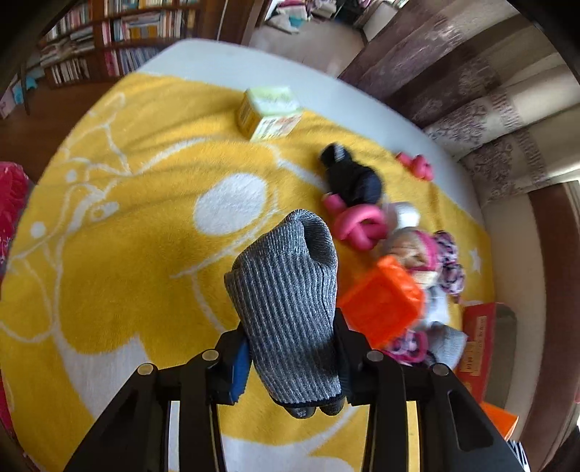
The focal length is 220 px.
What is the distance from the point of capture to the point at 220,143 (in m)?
0.21

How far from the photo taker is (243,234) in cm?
19.5

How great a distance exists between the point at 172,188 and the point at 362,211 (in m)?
0.18

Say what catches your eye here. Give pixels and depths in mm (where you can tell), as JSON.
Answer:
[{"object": "grey ribbed sock", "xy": [290, 290], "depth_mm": 98}, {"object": "yellow blanket", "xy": [127, 236], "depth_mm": 155}, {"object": "pink knotted ring", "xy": [359, 225]}, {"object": "green-yellow carton", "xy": [270, 110], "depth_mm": 190}, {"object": "black sock", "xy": [352, 178], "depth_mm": 206}]

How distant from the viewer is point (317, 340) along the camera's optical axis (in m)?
0.09

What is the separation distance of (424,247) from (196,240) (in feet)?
0.70

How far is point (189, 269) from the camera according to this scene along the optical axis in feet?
0.56

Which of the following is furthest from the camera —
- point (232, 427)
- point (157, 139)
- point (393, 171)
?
point (393, 171)

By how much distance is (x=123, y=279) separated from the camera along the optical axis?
147 mm

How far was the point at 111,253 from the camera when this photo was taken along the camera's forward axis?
14.6 cm

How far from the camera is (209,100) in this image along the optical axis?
0.728 feet

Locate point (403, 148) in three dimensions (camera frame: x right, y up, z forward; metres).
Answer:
(0.202, 0.196, 0.342)

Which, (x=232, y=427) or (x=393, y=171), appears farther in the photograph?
(x=393, y=171)

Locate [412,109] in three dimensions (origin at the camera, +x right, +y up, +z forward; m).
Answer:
(0.298, 0.364, 0.413)

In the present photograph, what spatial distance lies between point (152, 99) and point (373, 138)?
1.112 feet

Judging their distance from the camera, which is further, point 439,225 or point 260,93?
point 439,225

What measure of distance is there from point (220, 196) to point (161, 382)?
169 mm

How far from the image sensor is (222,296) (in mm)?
176
